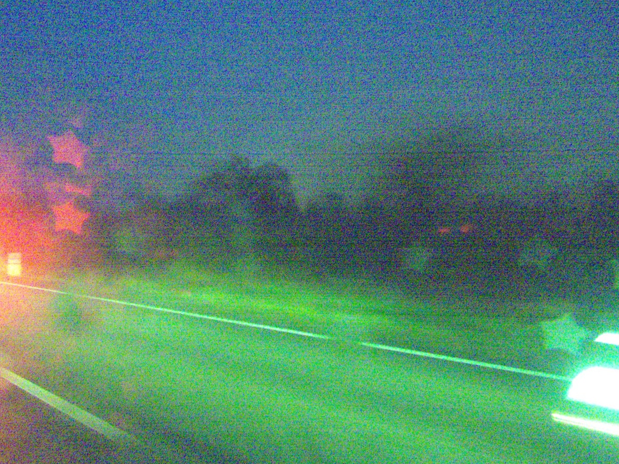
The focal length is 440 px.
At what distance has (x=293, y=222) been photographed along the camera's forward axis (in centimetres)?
1193

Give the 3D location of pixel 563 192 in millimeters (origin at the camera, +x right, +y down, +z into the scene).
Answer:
(4607, -709, 8445)

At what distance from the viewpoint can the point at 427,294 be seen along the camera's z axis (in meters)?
9.68

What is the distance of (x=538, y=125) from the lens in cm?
882

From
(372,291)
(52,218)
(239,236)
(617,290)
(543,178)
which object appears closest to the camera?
(617,290)

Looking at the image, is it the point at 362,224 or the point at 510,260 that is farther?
the point at 362,224

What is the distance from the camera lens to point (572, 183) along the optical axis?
8021mm

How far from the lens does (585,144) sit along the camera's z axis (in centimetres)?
830

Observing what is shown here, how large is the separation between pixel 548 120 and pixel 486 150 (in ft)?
4.30

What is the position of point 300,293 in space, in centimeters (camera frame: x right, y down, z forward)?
(-24, 151, 1112)

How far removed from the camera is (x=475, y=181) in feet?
32.1

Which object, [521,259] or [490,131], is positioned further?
[490,131]

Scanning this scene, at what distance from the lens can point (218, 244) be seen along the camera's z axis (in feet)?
44.9

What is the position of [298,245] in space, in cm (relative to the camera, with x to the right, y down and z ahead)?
(-31, 35, 1167)

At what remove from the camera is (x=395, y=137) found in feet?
34.2

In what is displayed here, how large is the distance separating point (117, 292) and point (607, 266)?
36.4ft

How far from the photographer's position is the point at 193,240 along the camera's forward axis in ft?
42.6

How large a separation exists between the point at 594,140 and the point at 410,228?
3663 mm

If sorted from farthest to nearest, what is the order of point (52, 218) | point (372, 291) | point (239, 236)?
point (52, 218) → point (239, 236) → point (372, 291)

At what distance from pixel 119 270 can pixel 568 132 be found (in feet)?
49.7

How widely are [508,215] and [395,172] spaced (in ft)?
8.30

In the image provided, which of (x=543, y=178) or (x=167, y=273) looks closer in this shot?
(x=543, y=178)

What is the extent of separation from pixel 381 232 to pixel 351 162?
1866mm
